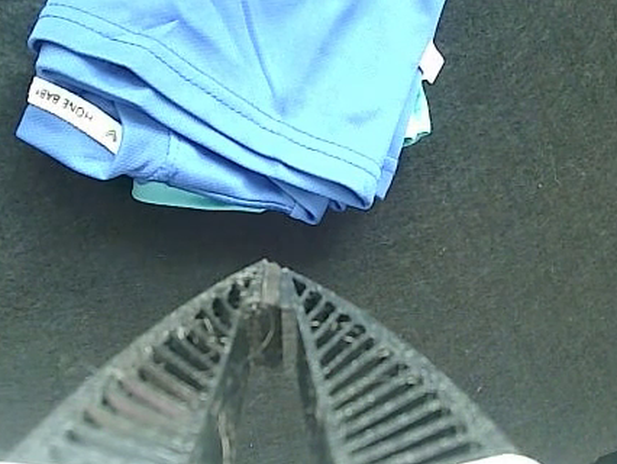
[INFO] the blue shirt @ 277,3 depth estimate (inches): 10.7
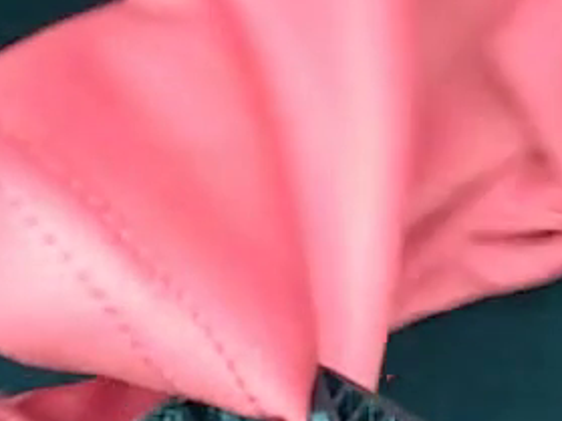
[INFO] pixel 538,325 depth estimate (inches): 9.1
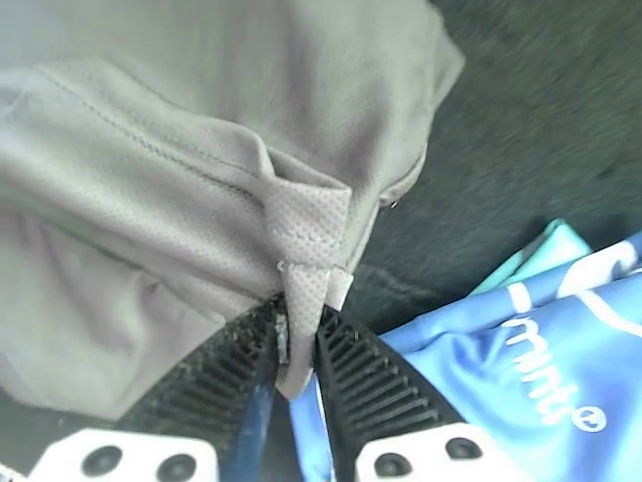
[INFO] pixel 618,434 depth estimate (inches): 8.5
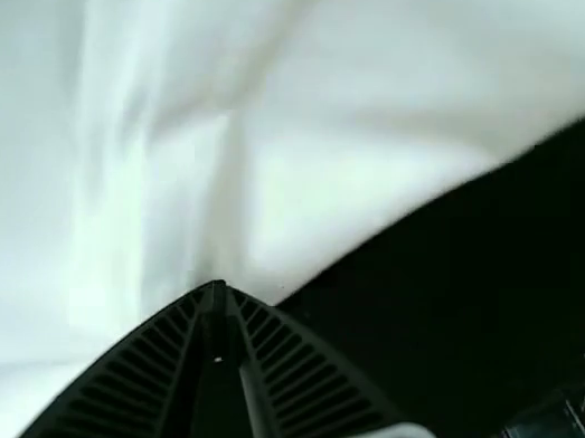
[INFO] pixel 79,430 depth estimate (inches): 3.2
